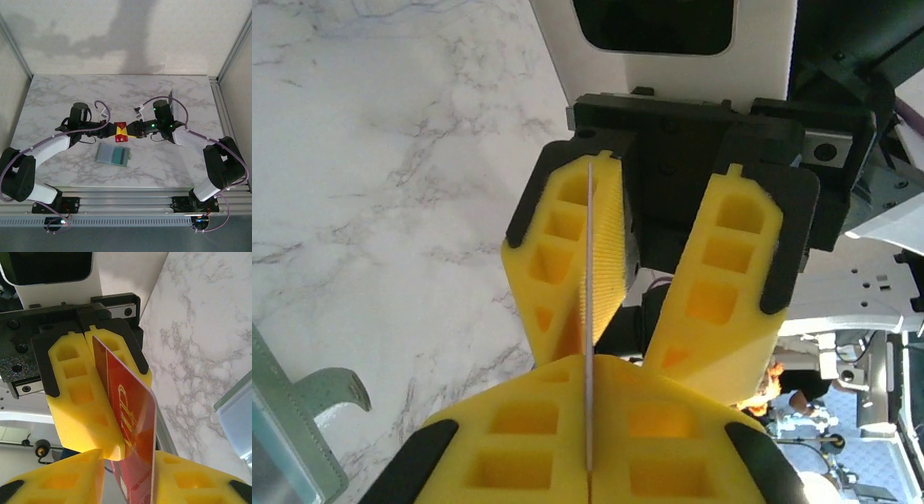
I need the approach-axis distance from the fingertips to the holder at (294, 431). 5.8 centimeters
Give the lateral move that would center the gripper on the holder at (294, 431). 14.4 centimeters left
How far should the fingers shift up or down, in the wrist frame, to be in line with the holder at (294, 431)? 10.2 centimeters down
